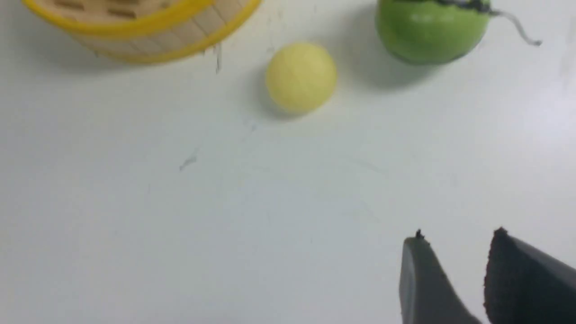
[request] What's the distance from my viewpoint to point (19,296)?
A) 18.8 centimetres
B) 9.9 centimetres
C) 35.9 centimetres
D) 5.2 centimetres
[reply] C
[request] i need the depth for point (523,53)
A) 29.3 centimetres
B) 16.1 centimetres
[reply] A
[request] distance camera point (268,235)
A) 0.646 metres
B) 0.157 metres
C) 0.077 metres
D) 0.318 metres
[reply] D
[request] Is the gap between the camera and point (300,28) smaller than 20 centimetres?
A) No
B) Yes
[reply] A
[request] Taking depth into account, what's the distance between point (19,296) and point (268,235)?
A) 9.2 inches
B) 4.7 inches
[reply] A
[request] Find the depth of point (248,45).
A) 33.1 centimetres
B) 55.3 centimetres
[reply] A
